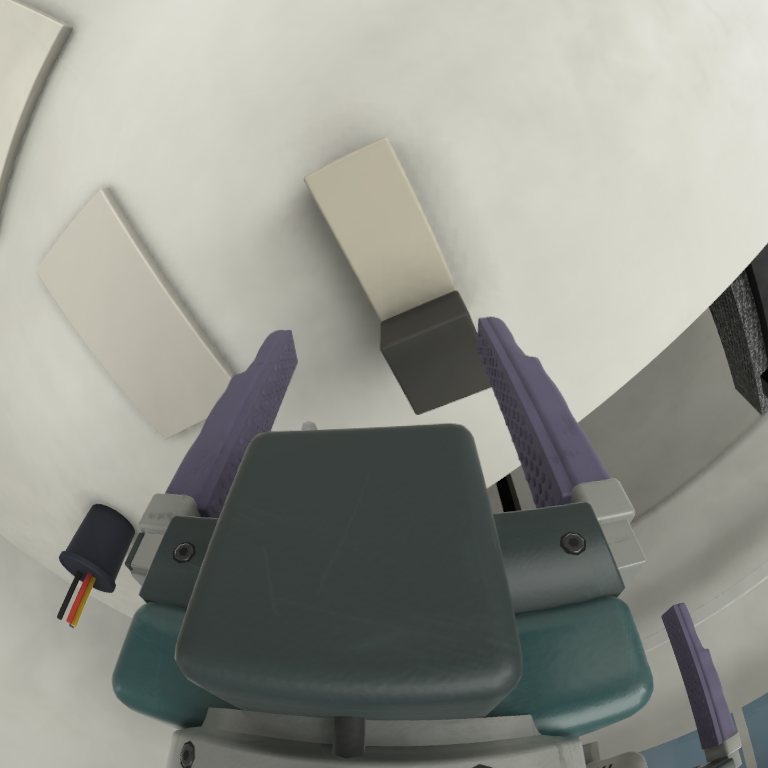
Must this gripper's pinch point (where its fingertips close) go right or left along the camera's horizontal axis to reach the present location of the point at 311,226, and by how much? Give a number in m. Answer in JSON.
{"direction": "left", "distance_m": 0.052}

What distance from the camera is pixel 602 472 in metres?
0.079

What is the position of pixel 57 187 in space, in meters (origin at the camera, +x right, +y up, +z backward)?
(-0.280, 0.169, -0.215)

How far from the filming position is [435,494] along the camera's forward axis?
4.0 centimetres

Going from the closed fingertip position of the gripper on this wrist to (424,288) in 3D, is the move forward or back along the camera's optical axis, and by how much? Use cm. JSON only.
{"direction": "forward", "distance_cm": 4.9}

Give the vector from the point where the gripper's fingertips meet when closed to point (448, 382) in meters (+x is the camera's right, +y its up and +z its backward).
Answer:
(0.035, -0.019, -0.042)

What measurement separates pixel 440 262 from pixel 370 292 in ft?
0.143

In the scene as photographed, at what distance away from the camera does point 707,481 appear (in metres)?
1.498

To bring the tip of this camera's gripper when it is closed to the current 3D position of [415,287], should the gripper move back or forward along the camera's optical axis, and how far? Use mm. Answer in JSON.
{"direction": "forward", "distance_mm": 48}

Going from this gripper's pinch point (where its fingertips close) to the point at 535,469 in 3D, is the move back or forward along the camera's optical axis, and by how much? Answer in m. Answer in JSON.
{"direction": "back", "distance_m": 0.074}

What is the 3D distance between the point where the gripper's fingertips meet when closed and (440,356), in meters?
0.045

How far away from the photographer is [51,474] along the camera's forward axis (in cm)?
41.8

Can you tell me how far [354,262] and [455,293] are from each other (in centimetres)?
5.9

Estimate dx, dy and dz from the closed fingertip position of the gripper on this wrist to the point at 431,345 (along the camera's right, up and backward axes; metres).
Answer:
(0.024, 0.000, -0.030)

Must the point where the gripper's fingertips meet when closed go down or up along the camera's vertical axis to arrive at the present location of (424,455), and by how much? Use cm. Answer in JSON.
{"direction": "down", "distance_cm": 2.8}

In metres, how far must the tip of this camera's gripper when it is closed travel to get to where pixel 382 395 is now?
0.166

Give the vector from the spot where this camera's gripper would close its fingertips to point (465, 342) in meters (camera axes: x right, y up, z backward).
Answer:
(0.042, 0.002, -0.029)

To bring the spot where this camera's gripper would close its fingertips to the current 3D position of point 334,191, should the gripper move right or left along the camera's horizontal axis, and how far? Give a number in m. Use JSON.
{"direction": "left", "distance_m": 0.027}

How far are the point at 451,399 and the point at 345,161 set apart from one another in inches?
5.63

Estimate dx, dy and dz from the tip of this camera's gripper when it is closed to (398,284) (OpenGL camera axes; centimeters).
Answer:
(0.8, 3.7, -4.8)
